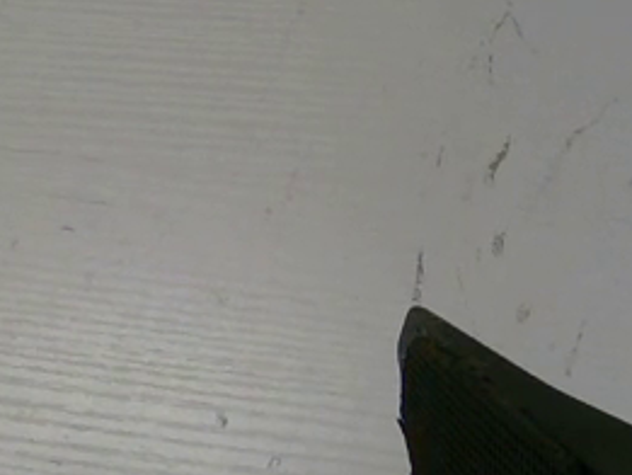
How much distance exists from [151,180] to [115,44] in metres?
0.05

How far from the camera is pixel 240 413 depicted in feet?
0.79

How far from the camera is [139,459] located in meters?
0.23

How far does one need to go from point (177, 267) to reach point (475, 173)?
0.292ft

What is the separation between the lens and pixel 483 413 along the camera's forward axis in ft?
0.36

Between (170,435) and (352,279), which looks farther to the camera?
(352,279)

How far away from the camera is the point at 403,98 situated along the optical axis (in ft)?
0.94

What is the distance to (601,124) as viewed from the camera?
0.29 metres

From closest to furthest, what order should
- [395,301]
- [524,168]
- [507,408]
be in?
[507,408], [395,301], [524,168]

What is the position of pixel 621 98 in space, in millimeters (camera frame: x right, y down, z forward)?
(88, -41, 294)

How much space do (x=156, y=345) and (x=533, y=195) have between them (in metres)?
0.11

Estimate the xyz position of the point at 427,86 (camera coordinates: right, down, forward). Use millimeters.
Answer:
(32, -45, 289)

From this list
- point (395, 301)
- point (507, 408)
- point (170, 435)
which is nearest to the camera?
point (507, 408)

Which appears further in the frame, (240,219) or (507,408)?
(240,219)

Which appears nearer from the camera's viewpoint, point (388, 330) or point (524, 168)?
point (388, 330)

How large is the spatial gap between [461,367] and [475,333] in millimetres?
139

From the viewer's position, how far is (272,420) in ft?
0.79

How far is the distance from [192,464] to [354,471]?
1.57 inches

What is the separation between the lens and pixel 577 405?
0.11 meters

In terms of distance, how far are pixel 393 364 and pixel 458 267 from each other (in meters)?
0.03

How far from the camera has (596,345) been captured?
0.26 metres

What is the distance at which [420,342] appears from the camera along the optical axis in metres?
0.14

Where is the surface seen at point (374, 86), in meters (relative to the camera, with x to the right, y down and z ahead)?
(0.017, -0.045, 0.288)
